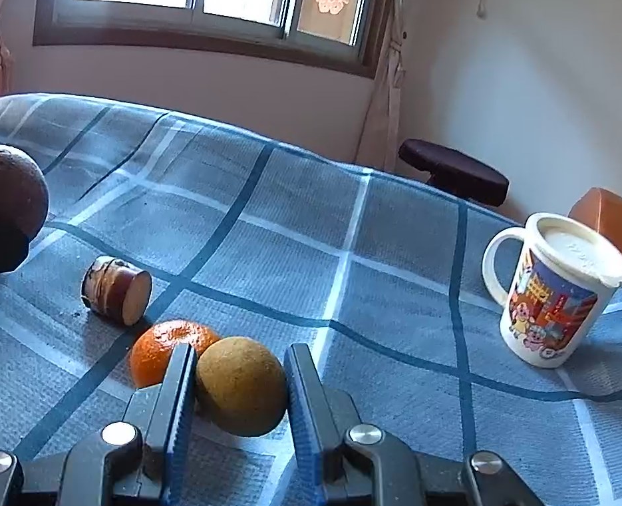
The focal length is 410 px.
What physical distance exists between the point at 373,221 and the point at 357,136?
212.0cm

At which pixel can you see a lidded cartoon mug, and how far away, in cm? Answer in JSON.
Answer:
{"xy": [555, 287], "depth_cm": 25.4}

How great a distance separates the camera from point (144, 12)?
115.1cm

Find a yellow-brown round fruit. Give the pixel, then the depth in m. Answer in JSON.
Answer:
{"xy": [240, 386], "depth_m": 0.099}

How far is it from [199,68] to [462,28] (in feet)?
5.387

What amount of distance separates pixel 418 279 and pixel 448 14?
239.4cm

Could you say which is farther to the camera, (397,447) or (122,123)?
(122,123)

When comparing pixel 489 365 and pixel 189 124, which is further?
pixel 189 124

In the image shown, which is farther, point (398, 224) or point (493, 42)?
point (493, 42)

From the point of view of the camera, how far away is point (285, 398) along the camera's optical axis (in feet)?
0.339

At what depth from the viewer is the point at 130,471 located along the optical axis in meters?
0.066

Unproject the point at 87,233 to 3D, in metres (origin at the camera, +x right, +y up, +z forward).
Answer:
(-0.166, 0.015, 0.273)

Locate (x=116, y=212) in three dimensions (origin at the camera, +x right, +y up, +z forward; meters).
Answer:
(-0.160, 0.034, 0.309)

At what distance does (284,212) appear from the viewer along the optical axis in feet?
1.203

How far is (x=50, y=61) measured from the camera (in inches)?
37.24

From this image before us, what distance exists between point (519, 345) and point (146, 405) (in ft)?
0.970

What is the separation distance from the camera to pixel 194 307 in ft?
0.815

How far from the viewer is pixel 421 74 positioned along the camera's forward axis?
2326 millimetres

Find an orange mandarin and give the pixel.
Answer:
[169,347]

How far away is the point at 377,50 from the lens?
6.996 feet
